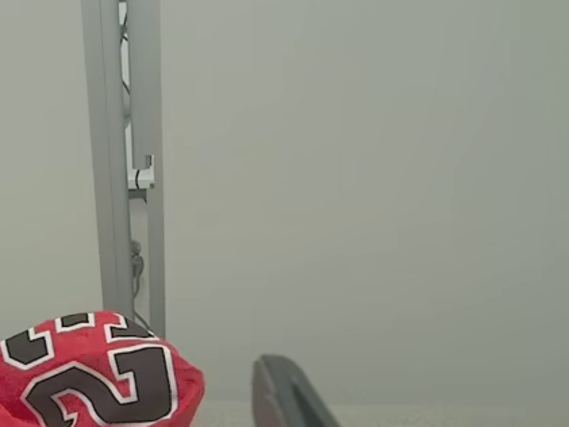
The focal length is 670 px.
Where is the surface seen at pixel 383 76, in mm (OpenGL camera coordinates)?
(86, 126, -697)

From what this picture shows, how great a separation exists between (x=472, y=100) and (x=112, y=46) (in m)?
0.34

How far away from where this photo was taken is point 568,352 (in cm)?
77.2

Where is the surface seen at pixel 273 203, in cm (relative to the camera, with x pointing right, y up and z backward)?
(-1.3, 1.0, -71.7)

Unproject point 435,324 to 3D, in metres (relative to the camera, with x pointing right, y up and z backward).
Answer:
(0.155, -0.120, -0.758)

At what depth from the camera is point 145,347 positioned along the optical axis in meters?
0.29

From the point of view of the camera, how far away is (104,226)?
70.4 centimetres

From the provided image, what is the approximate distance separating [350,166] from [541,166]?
0.575 feet

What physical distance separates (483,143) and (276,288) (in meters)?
0.24

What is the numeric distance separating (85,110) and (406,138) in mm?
315

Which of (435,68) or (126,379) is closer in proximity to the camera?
(126,379)

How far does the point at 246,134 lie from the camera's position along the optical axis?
0.70 metres

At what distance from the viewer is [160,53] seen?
67.8cm

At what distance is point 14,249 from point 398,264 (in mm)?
408

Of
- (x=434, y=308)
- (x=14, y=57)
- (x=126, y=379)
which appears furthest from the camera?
(x=434, y=308)

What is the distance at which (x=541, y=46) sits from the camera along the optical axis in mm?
701

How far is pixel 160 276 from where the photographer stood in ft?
2.39

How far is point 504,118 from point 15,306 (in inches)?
20.87

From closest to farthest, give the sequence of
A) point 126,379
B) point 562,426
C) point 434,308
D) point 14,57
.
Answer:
point 126,379 < point 562,426 < point 14,57 < point 434,308

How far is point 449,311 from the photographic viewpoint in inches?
29.71

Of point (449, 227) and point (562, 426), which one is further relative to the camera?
point (449, 227)

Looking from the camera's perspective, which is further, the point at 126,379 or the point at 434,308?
the point at 434,308

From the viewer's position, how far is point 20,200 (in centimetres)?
68.4
